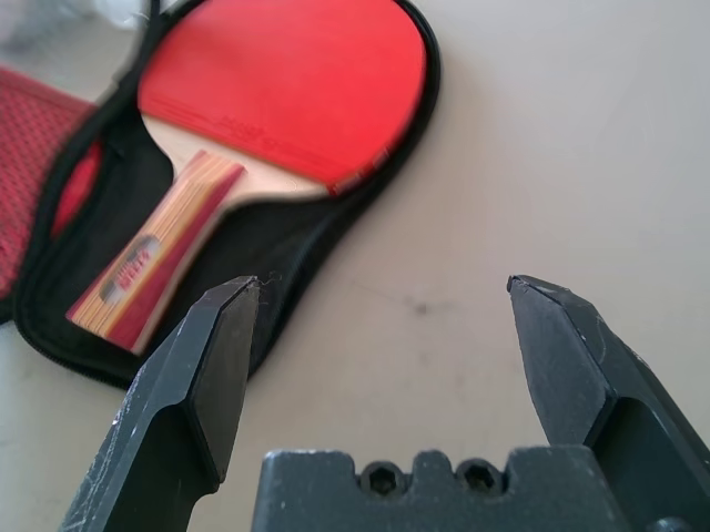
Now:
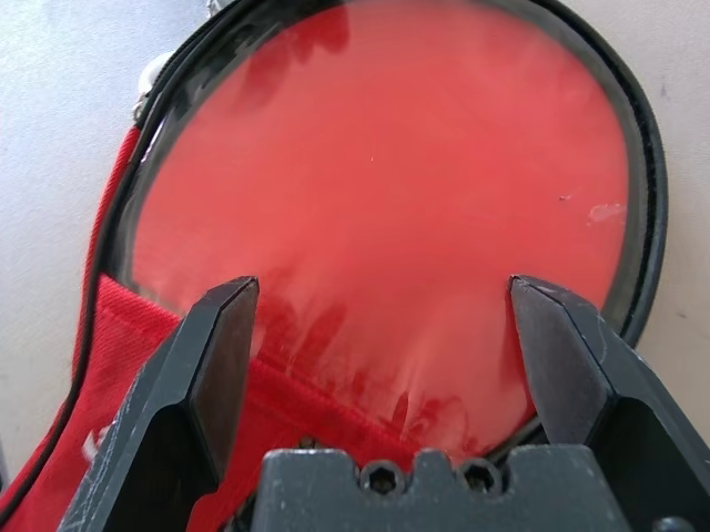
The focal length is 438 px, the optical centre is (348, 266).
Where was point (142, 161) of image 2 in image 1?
out of view
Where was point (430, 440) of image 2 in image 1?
hidden
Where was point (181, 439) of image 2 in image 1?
on the gripper
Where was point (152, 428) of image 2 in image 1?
on the gripper
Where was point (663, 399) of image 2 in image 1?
on the gripper
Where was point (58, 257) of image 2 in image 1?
out of view
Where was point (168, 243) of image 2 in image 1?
out of view
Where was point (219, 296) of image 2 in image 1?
on the gripper
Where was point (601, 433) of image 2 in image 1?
on the gripper
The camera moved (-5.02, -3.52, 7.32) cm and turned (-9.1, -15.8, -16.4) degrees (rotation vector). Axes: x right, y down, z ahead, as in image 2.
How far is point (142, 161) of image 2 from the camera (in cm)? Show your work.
In image 1: out of view, so can't triangulate
Estimated depth ≈ 15.3 cm
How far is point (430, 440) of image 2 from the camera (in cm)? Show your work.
In image 1: hidden, so can't triangulate
Estimated depth ≈ 11.9 cm
